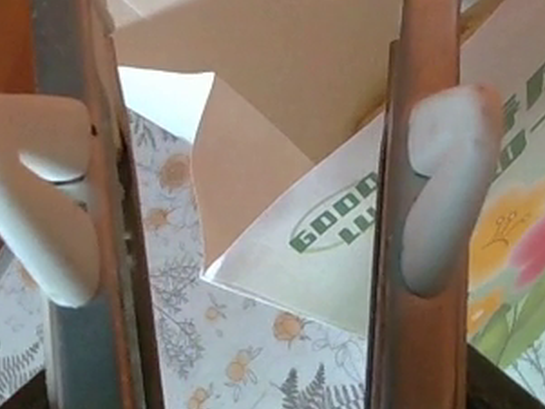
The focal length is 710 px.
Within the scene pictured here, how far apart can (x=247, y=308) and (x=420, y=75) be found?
1.263 ft

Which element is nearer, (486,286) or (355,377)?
(486,286)

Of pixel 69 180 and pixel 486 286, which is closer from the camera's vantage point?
pixel 69 180

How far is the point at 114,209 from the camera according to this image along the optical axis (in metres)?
0.083

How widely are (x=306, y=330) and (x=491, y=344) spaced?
135 millimetres

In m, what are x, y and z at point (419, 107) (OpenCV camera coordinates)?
(0.017, -0.012, 0.083)

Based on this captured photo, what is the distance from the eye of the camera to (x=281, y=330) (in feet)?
1.467

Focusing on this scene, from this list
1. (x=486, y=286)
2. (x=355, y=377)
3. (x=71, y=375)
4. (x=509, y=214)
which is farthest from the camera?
(x=355, y=377)

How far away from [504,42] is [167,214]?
1.256ft

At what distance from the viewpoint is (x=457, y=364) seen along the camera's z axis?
8.0 centimetres

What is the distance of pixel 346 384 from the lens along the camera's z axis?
41.7cm

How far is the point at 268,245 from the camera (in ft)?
0.548

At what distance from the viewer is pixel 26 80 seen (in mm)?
598

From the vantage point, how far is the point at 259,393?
44.3 cm

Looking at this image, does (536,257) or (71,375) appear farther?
(536,257)

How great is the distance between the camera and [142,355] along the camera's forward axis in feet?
0.264

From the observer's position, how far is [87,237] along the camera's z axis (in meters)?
0.078

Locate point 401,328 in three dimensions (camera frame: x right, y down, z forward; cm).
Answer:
(1.4, 1.4, 8.1)

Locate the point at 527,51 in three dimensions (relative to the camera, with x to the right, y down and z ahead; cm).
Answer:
(6.2, -3.8, 17.2)

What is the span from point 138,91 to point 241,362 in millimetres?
286

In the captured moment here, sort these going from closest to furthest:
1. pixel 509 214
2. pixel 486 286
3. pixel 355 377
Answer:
pixel 509 214 < pixel 486 286 < pixel 355 377

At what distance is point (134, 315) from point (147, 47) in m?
0.145

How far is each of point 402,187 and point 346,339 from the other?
352mm
